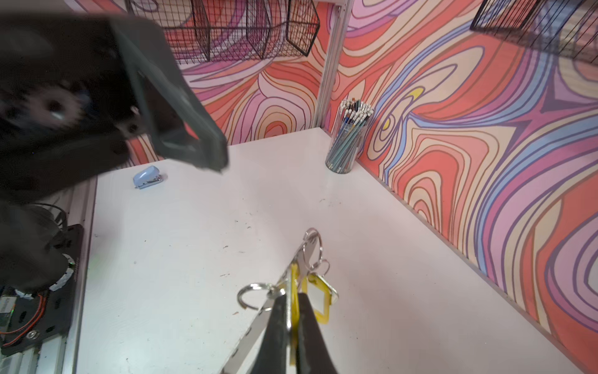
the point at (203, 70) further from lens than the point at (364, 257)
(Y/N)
Y

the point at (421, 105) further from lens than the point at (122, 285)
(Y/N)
Y

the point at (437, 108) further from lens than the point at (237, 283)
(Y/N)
Y

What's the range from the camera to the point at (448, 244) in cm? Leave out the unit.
52.1

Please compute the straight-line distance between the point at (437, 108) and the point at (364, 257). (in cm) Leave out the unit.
36.9

